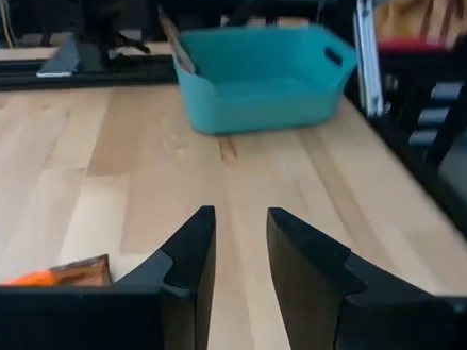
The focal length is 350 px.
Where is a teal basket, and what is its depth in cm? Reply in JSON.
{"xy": [262, 68], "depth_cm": 49.4}
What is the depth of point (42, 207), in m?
0.32
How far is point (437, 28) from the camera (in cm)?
98.5
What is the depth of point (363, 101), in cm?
44.8
